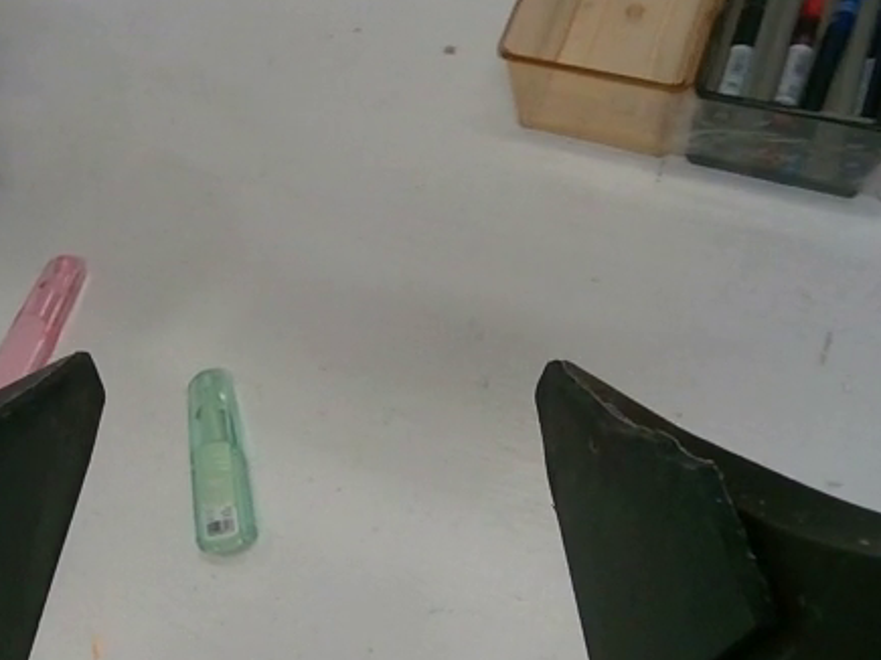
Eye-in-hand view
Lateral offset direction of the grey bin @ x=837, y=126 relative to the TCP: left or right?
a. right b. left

a. right

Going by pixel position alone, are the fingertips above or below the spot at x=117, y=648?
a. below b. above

b. above

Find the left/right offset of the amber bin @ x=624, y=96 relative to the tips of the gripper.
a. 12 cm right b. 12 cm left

a. 12 cm right

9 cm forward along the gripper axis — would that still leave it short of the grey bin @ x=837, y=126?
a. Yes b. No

a. Yes

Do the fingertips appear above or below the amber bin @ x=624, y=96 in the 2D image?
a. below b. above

a. below

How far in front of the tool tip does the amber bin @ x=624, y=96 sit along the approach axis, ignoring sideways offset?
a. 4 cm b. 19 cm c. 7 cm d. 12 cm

b. 19 cm

